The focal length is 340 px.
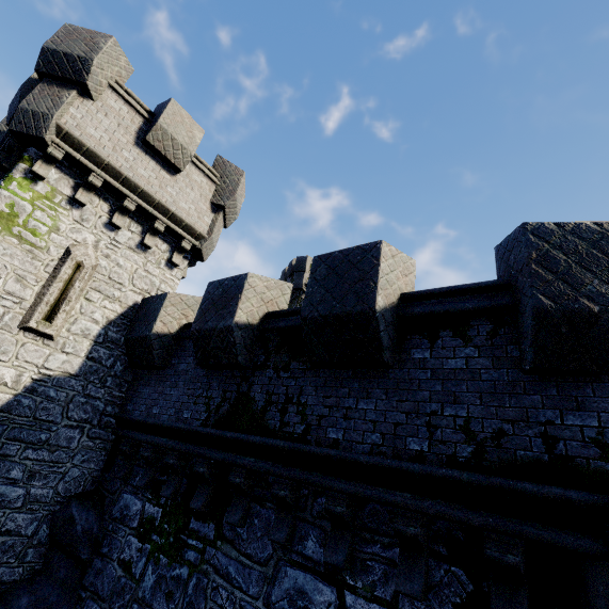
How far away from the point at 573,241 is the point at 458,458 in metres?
2.91

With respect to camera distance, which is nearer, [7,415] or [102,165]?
[7,415]

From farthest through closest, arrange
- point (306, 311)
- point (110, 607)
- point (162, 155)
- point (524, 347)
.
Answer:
1. point (162, 155)
2. point (110, 607)
3. point (306, 311)
4. point (524, 347)

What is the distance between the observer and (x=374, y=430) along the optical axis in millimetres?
4803

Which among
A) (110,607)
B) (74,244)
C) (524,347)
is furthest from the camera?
(74,244)

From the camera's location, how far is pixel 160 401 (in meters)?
8.07

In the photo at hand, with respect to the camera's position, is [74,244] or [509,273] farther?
[74,244]

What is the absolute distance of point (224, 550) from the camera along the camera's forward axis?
19.3 ft

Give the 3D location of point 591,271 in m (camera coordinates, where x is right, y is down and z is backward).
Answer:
(3.23, -0.38, -3.90)

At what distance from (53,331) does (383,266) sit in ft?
25.1

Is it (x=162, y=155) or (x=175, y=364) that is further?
(x=162, y=155)

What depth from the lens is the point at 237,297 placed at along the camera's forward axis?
22.7 feet

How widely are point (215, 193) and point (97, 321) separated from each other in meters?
5.73

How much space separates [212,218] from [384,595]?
34.9 feet

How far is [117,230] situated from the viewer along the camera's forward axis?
31.0ft

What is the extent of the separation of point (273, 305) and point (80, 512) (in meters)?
6.38

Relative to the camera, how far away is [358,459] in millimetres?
4691

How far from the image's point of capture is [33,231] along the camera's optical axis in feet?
25.8

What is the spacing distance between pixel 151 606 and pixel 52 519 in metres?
3.27

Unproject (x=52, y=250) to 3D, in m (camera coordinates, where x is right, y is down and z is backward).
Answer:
(-6.14, -1.34, -8.15)

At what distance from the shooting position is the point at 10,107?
10.0m

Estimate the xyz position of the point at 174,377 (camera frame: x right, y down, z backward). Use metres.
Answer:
(-3.13, 1.73, -8.21)

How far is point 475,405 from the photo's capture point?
423 cm
